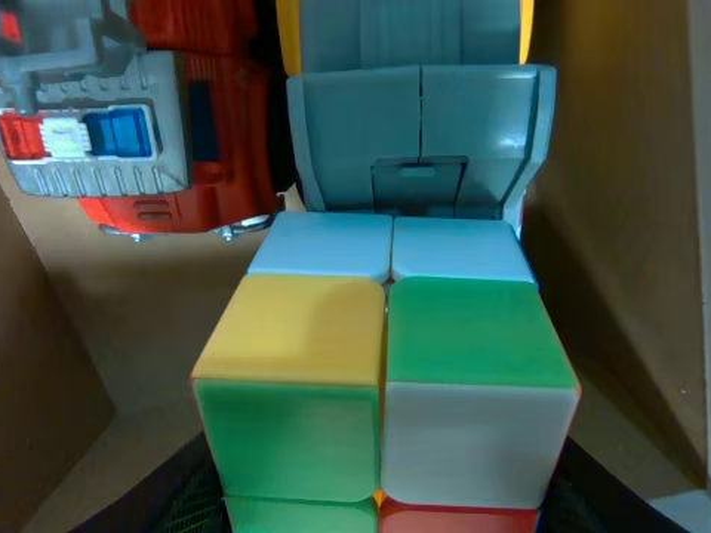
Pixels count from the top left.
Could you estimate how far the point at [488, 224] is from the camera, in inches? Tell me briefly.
Estimated at 3.4 inches.
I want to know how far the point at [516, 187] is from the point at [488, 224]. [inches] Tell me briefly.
Approximately 0.4 inches.
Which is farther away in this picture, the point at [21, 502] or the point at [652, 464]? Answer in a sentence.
My answer is the point at [21, 502].
